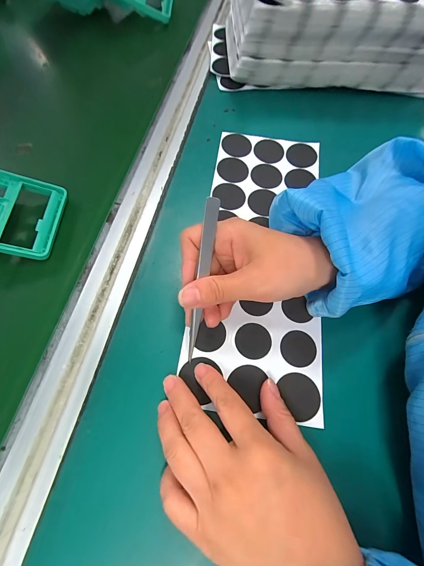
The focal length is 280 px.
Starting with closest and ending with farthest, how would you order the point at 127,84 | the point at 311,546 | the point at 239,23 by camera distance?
1. the point at 311,546
2. the point at 239,23
3. the point at 127,84

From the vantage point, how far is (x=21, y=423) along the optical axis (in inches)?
7.82

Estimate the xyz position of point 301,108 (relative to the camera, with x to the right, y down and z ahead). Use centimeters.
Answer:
(11.8, -22.7, 37.1)

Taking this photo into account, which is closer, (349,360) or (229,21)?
(349,360)

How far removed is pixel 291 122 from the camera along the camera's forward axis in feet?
1.174

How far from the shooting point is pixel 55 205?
0.273 meters

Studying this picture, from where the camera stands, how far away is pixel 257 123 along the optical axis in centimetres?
35.3

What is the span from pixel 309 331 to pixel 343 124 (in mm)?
289

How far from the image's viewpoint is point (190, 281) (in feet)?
0.641

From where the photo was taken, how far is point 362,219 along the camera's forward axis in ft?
0.695

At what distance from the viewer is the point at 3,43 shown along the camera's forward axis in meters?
0.464

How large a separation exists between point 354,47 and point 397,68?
0.248ft

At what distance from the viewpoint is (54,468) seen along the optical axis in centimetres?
18.1

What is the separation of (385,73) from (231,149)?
23.9cm

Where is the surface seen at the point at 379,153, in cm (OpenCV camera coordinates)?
(16.1, -12.3, 27.0)

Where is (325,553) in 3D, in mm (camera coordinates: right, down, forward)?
(54, 128, 126)

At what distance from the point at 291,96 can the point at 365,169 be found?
0.179 meters

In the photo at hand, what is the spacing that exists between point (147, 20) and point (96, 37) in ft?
0.306

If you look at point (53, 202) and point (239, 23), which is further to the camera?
point (239, 23)

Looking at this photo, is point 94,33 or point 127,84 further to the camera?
point 127,84

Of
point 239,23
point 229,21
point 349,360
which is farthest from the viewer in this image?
point 229,21

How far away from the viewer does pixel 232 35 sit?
366 mm

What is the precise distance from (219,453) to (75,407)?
4.46 inches
